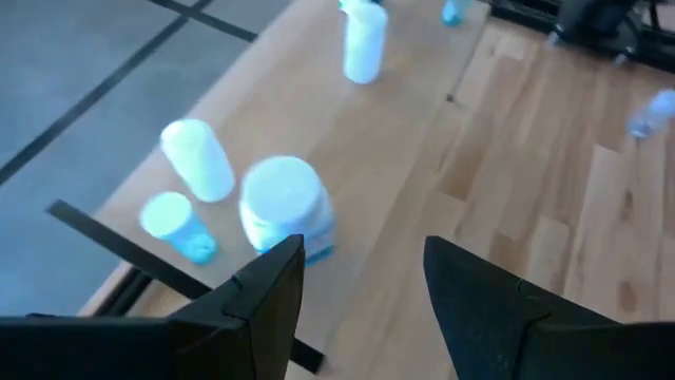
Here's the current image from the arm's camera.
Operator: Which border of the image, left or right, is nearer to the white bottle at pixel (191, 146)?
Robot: left
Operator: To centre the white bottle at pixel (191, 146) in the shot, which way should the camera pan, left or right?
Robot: left
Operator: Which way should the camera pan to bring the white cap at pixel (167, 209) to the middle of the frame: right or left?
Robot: left
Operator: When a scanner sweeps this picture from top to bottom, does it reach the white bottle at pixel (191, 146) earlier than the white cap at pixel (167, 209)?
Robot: yes
